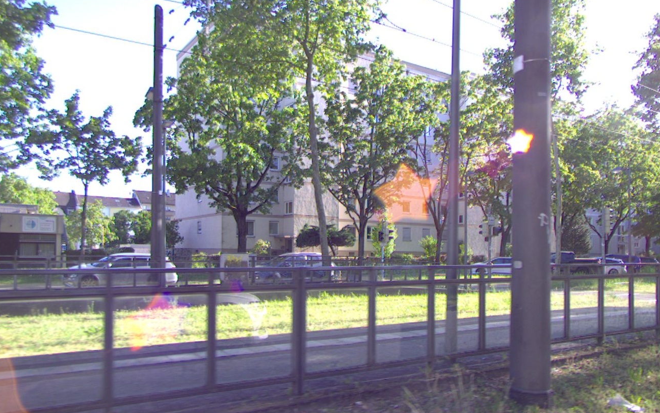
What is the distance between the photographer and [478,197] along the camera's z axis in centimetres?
4771

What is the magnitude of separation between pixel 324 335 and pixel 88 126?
23.8 m

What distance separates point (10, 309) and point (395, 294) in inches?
383

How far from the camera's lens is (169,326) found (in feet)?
27.5

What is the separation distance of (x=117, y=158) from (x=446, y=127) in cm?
2512

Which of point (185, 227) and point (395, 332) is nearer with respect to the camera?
point (395, 332)

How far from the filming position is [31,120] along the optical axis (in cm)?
2784

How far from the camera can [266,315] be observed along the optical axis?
9.62m

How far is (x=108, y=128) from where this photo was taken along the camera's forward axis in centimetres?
2829

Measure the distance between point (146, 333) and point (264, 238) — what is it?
35804 millimetres

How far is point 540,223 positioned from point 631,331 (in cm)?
367

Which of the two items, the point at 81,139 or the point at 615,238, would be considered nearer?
the point at 81,139

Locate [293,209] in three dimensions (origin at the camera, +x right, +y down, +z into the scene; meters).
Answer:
(-3.16, 0.32, 43.37)

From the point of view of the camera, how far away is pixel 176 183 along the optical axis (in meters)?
29.2

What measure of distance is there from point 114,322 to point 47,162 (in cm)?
2382

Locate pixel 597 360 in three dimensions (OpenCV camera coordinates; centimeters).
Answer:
(292, 162, 553)

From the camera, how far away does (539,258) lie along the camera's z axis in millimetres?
4267

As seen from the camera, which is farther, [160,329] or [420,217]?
[420,217]

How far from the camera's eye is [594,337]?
6230 millimetres

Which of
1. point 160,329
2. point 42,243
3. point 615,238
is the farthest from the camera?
point 615,238

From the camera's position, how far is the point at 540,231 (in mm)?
4253

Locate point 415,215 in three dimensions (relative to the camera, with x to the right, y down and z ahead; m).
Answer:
(9.02, 1.00, 54.34)

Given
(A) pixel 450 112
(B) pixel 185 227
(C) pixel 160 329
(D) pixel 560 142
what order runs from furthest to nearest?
(B) pixel 185 227 → (D) pixel 560 142 → (C) pixel 160 329 → (A) pixel 450 112
